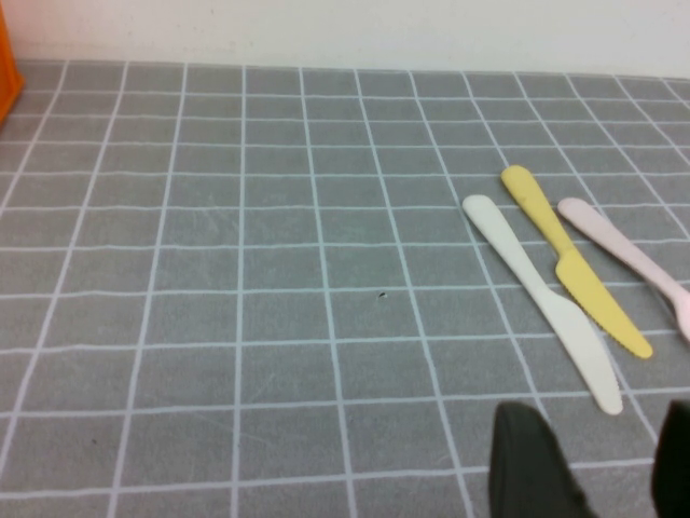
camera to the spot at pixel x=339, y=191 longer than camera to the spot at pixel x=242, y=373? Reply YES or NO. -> YES
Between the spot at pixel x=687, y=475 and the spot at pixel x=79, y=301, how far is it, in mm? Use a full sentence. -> A straight line from the spot at pixel x=79, y=301 to the spot at pixel x=687, y=475 would be 303mm long.
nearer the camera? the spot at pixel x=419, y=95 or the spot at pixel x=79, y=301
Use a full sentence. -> Of the spot at pixel x=419, y=95 and the spot at pixel x=79, y=301, the one in front from the camera's view is the spot at pixel x=79, y=301.
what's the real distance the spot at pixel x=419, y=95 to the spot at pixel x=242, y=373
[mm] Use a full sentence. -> The spot at pixel x=242, y=373 lies at a distance from the spot at pixel x=419, y=95 of about 318mm.
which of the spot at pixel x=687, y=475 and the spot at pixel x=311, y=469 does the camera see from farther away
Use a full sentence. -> When the spot at pixel x=687, y=475 and the spot at pixel x=311, y=469 are compared by camera distance, the farther is the spot at pixel x=311, y=469.
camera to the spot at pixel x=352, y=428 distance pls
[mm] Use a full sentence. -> The z-distance from the camera to the spot at pixel x=352, y=428 is 297mm.
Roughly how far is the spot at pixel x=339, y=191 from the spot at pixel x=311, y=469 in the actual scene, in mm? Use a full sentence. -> The real-world distance between the spot at pixel x=339, y=191 and the spot at pixel x=311, y=469 is approximately 205mm.
